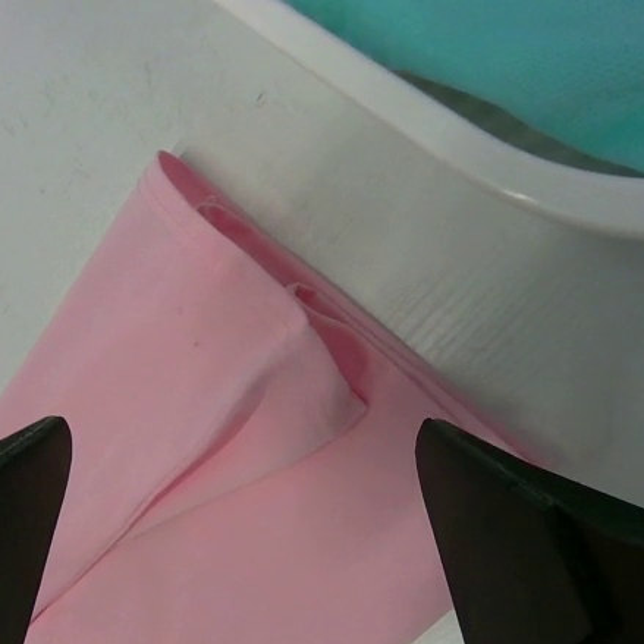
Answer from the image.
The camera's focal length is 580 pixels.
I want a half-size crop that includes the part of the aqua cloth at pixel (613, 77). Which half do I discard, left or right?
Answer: Left
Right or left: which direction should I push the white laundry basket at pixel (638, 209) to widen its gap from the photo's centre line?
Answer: Right
